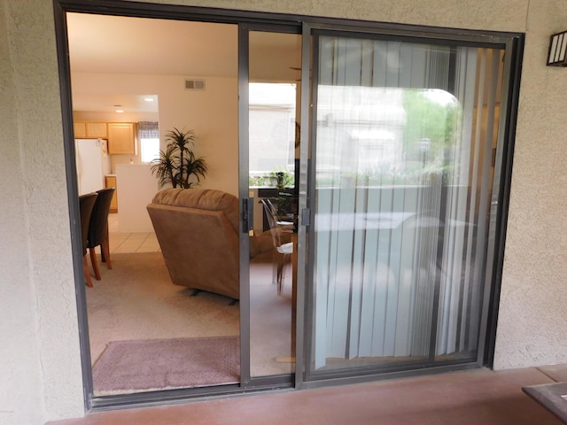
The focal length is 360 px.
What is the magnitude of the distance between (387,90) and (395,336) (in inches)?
59.1

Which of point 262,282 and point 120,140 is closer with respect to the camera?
point 262,282

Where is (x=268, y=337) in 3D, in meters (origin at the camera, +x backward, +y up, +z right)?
(-2.18, -0.76, -0.09)

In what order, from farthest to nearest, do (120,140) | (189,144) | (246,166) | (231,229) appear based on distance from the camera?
(120,140), (189,144), (231,229), (246,166)

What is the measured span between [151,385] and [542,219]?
2566 millimetres

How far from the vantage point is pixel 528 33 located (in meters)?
2.05

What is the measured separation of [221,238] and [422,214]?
1527 millimetres

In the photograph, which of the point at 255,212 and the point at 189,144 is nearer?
the point at 255,212

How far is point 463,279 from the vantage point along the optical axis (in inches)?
90.4

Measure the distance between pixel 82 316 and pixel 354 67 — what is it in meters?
1.94

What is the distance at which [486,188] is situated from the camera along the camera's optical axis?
7.23ft

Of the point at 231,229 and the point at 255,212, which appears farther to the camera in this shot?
the point at 231,229

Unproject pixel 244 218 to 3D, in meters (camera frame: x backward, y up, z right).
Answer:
(-1.91, -0.03, -0.21)

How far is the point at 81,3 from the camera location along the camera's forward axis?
1646 millimetres

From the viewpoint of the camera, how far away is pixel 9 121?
5.19ft

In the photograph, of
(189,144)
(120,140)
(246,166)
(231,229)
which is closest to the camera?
(246,166)

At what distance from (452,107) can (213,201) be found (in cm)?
181

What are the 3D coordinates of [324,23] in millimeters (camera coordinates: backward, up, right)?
(-1853, 971, 211)

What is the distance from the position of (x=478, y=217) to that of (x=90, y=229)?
3516mm

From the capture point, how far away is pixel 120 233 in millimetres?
6070

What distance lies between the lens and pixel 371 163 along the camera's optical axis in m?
2.06

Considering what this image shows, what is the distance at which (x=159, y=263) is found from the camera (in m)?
4.48

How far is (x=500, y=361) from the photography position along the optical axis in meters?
2.35
